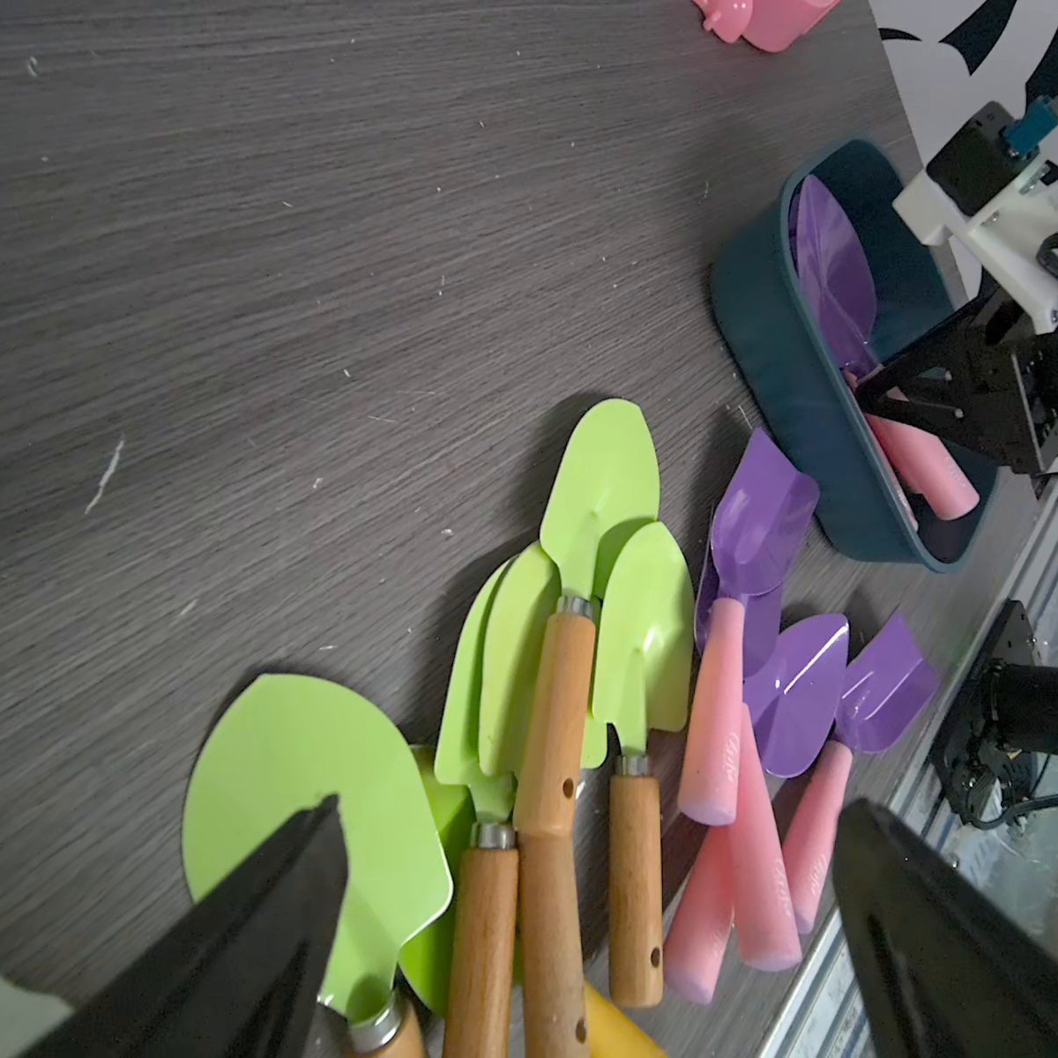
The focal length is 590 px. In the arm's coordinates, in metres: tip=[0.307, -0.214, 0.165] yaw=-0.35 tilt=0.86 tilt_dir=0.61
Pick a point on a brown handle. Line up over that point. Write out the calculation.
Brown handle: at (637, 824)
Going straight down, the gripper lands at: (363, 736)
Offset right in the image: about 0.114 m
Offset up in the image: about -0.042 m
Image right, in the arm's axes = (cos(yaw), sin(yaw)) = (cos(-0.35), sin(-0.35)) = (0.939, -0.343)
Image up, in the arm's axes = (-sin(yaw), cos(yaw)) = (0.343, 0.939)
Move = offset right * image right + offset up * image up = 0.114 * (0.939, -0.343) + (-0.042) * (0.343, 0.939) = (0.093, -0.079) m
Target = tip + move = (0.307, -0.214) + (0.093, -0.079) = (0.400, -0.293) m
Distance to move = sqrt(0.093^2 + (-0.079)^2) = 0.122 m
Lined up before moving (within 0.02 m)? 0.122 >= 0.02, so no
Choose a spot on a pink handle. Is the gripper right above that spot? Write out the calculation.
Pink handle: at (718, 696)
Going straight down, the gripper lands at: (363, 736)
Offset right in the image: about 0.156 m
Offset up in the image: about 0.006 m
Image right, in the arm's axes = (cos(yaw), sin(yaw)) = (cos(-0.35), sin(-0.35)) = (0.939, -0.343)
Image up, in the arm's axes = (-sin(yaw), cos(yaw)) = (0.343, 0.939)
Move = offset right * image right + offset up * image up = 0.156 * (0.939, -0.343) + 0.006 * (0.343, 0.939) = (0.149, -0.048) m
Target = tip + move = (0.307, -0.214) + (0.149, -0.048) = (0.456, -0.262) m
Distance to move = sqrt(0.149^2 + (-0.048)^2) = 0.157 m
Lined up (within 0.02 m)? 0.157 >= 0.02, so no
